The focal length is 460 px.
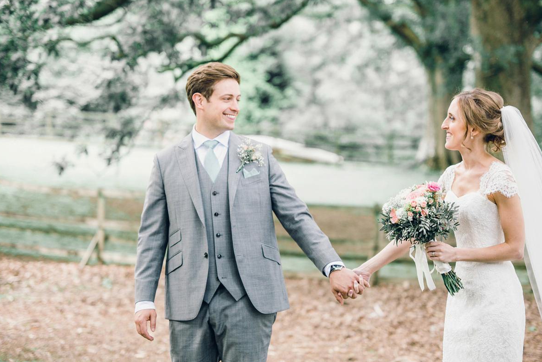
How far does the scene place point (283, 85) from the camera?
2499cm

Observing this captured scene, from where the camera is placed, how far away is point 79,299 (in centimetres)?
590

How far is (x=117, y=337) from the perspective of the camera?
192 inches

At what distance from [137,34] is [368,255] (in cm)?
468

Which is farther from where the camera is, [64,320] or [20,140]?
[20,140]

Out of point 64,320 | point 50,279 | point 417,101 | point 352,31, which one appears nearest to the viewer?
point 64,320

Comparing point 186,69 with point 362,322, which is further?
point 186,69

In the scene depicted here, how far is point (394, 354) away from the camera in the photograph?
15.2ft

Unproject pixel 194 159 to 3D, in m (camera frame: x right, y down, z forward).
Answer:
(-0.44, -0.12, 2.60)

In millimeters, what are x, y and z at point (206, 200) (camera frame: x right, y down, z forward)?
(-358, 109, 2553)

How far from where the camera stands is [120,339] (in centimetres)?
484

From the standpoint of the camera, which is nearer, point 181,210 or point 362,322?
point 181,210

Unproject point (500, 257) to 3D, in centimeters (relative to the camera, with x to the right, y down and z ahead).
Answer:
(125, 42, 250)

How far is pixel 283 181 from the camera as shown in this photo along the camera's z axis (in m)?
2.73

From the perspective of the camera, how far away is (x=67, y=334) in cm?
480

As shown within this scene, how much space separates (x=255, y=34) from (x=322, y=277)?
4060 millimetres

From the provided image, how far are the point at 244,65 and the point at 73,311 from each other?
1958cm

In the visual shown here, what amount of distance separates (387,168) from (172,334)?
767 inches

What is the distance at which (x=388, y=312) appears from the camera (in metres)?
5.84

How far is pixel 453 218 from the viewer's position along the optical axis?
2.60 m

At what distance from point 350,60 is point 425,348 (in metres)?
21.4

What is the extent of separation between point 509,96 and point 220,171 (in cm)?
554

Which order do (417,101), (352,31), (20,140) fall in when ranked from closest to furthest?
(20,140) → (352,31) → (417,101)
